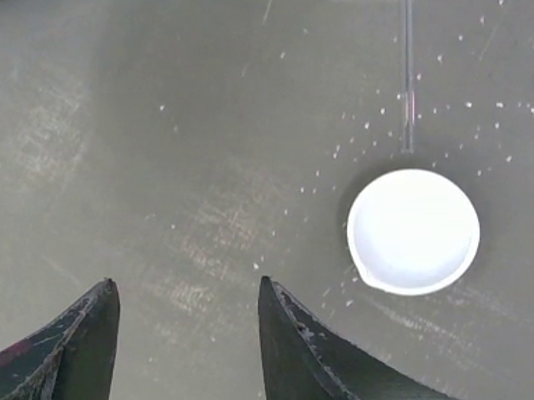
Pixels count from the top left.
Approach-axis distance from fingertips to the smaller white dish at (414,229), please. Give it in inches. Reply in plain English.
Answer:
Projected onto the approach axis, the distance from the fingertips to the smaller white dish at (414,229) comes to 4.0in.
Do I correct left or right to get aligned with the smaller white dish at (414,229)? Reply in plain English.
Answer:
Horizontally, the smaller white dish at (414,229) is offset from the gripper to the right.
